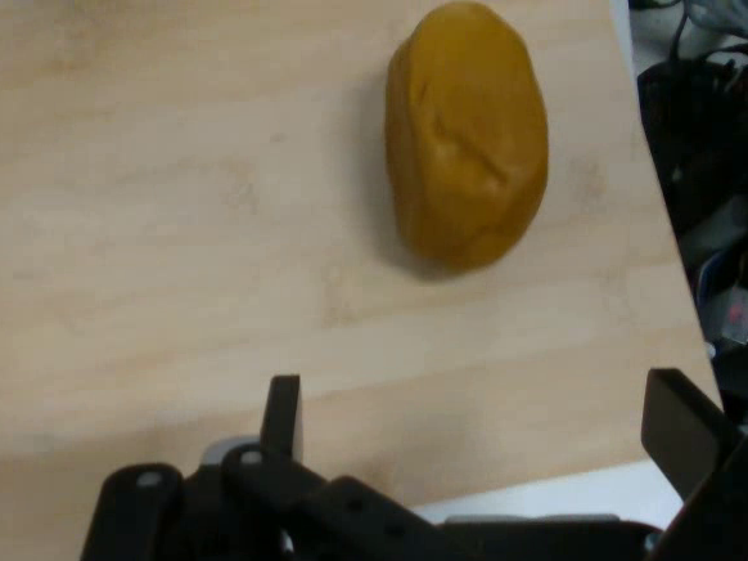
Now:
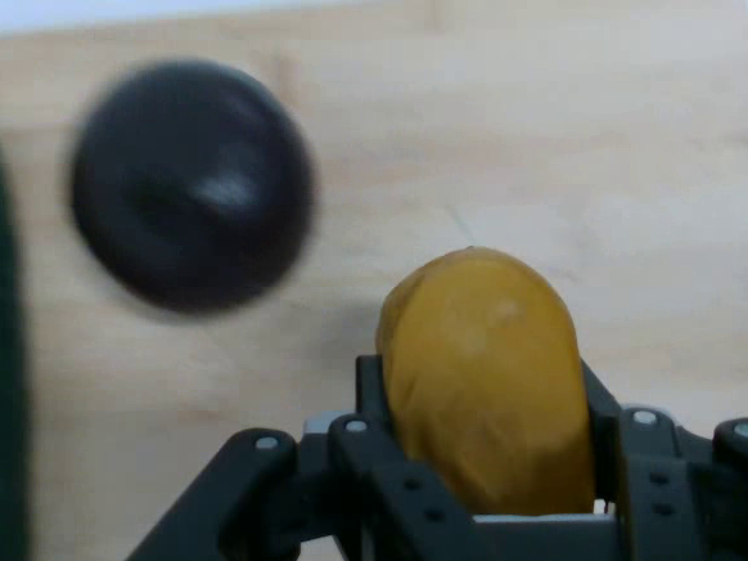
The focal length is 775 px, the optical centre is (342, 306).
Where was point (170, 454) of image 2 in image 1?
[59, 96]
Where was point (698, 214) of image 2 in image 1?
out of view
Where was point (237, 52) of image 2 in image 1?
out of view
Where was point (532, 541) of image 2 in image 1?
on the gripper
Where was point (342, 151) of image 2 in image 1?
out of view
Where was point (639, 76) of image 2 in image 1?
out of view
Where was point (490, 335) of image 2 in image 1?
out of view
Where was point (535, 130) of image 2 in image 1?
out of view
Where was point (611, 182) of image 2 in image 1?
out of view
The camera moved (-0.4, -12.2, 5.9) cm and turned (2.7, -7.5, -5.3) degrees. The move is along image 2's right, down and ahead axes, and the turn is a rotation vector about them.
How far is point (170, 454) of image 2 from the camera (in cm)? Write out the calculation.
Same point in image 1: (59, 96)
Lens distortion: small
With the camera's turn undone = (59, 96) rotated by (-2.7, 7.5, 5.3) degrees = (189, 122)
Parallax in y = 122 − 454 = -332 px
Pixels from centre = 122 − 306 = -184 px
Depth = (focal length × move down − pixels from centre × move ahead) / parallax = (775 × (-12.2) − (-184) × 5.9) / (-332) = (-9455 − (-1085.6)) / (-332) = -8369.4 / (-332) = 25.2 cm
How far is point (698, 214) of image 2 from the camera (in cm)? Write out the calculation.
Same point in image 1: out of view, so can't triangulate
Depth ≈ 26.9 cm
